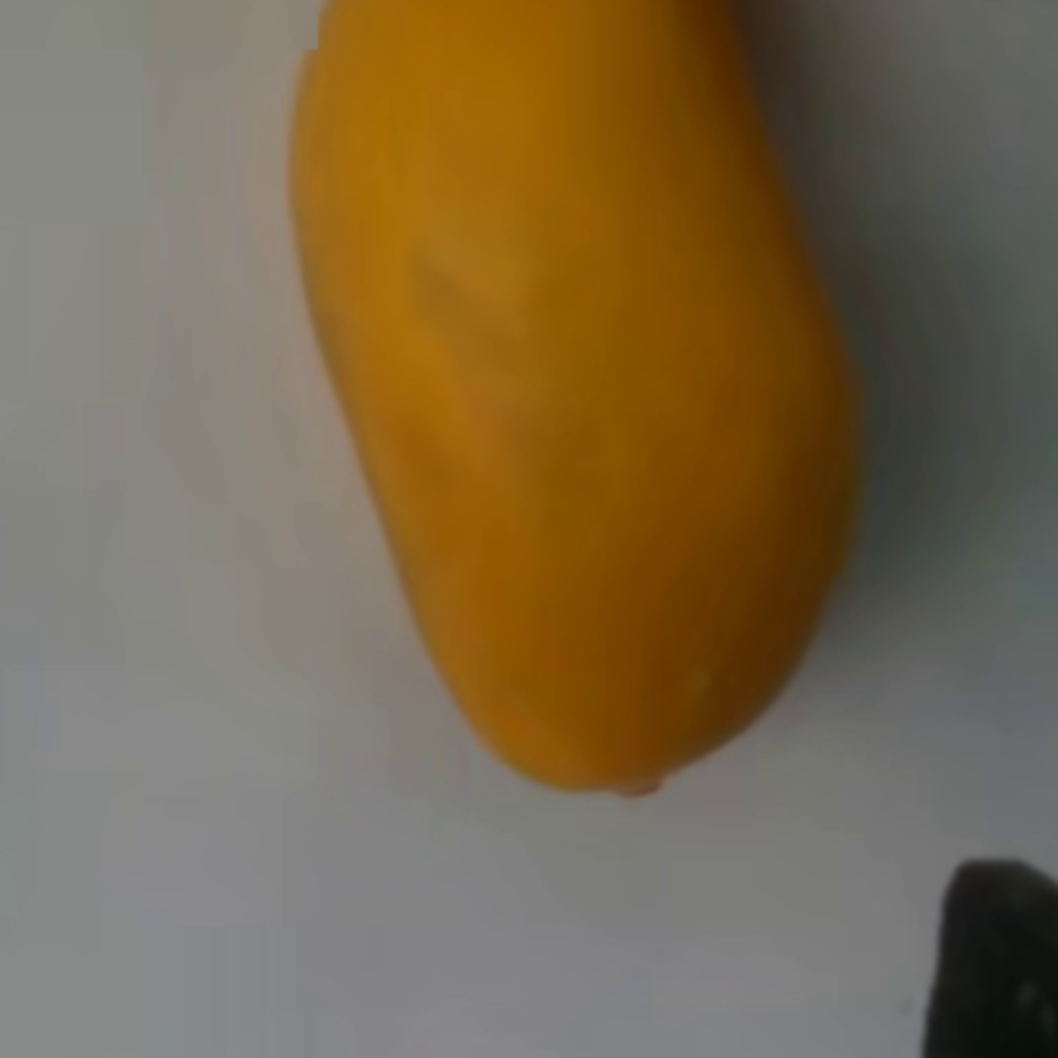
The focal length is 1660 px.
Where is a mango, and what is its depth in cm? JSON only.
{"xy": [576, 343], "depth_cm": 16.7}
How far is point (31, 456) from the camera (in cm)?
21.7
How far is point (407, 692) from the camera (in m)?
0.230
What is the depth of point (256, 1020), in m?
0.239
